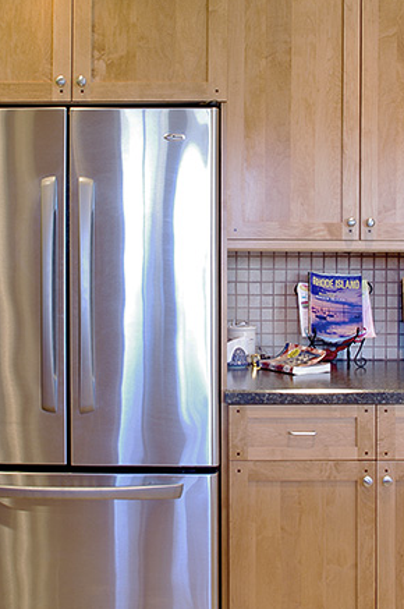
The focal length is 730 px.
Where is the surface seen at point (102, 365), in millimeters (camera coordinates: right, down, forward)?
(-296, 182, 2222)

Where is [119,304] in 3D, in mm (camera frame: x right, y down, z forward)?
(-246, -1, 2211)

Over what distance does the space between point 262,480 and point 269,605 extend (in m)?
0.39

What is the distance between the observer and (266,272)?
2874 mm

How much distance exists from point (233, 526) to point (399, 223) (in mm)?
1148

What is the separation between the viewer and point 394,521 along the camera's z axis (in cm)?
226

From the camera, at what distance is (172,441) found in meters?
2.23

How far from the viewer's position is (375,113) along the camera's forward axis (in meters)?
2.48

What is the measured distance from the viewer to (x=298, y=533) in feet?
7.48

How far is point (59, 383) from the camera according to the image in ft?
7.31

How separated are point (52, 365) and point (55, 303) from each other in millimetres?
186

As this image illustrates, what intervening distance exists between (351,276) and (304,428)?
0.78 metres

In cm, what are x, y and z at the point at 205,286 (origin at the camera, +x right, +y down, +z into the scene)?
(1, -5, 219)

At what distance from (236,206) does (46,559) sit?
126 cm

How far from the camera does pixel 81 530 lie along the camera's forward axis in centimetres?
224

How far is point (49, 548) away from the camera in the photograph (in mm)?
2253

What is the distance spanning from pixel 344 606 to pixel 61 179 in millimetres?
1563

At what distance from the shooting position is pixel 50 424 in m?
2.24
